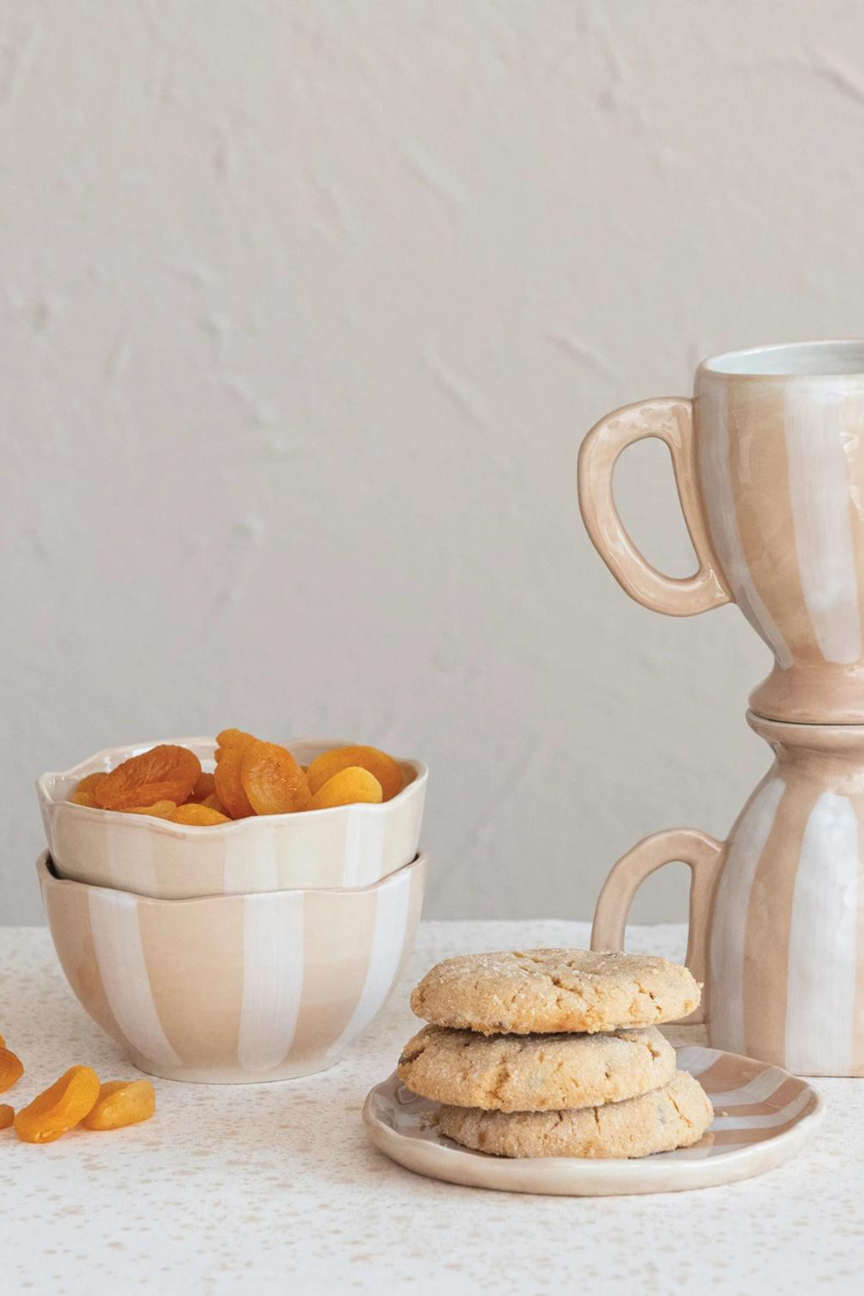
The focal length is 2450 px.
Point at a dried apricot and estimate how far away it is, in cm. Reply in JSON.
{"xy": [150, 777], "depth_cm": 83.0}
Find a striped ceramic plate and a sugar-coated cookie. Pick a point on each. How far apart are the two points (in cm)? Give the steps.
Striped ceramic plate: at (716, 1159), depth ≈ 71.8 cm
Sugar-coated cookie: at (554, 991), depth ≈ 72.6 cm
Offset in the image plane ≈ 6.7 cm
Depth offset = 72.6 - 71.8 = 0.8 cm
Total distance = √(offset in the image plane² + depth offset²) = √(6.7² + 0.8²) = 6.7 cm
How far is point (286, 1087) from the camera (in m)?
0.825
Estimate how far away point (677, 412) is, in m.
0.838
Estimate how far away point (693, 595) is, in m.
0.855
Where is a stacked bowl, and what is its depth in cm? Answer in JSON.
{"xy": [231, 924], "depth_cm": 79.4}
